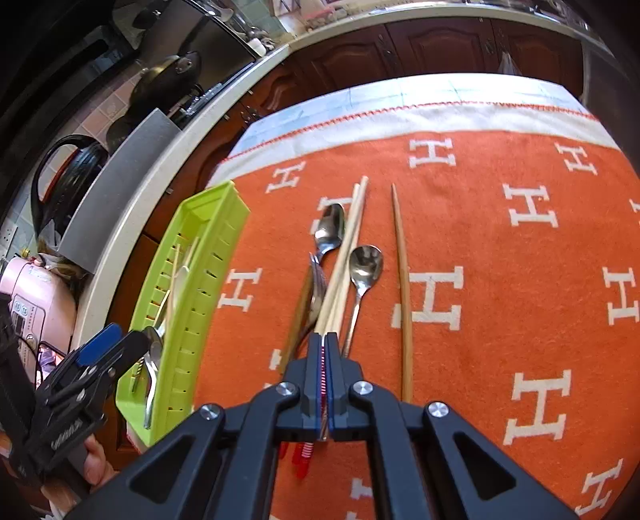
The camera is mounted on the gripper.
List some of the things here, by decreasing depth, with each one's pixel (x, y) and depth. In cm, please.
1. green plastic basket: [217, 215], 23.7 cm
2. metal fork: [152, 369], 22.8 cm
3. metal spoon: [329, 235], 20.4 cm
4. metal fork: [319, 283], 18.3 cm
5. wooden chopstick: [299, 319], 18.0 cm
6. metal spoon: [366, 264], 17.7 cm

